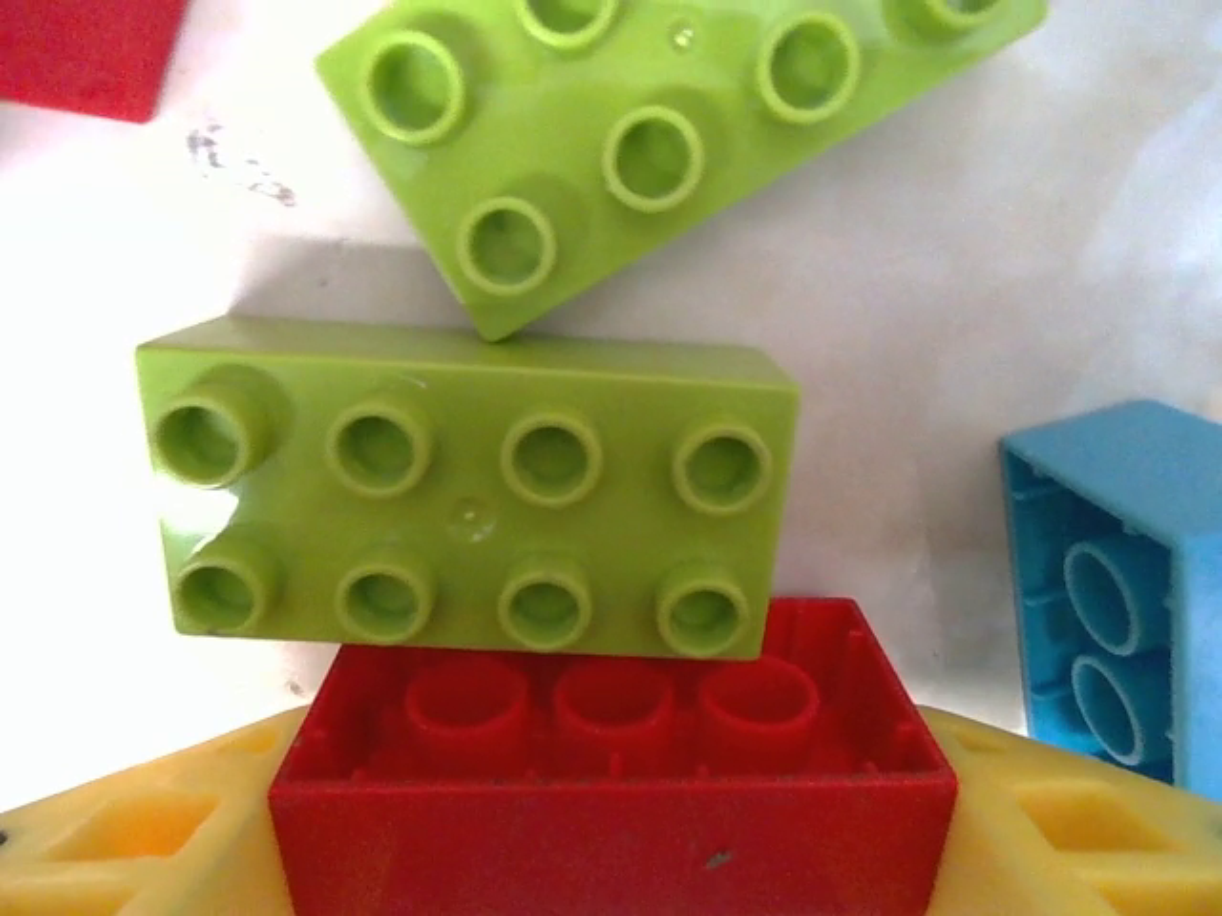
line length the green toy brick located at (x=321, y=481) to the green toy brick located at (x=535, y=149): 39 mm.
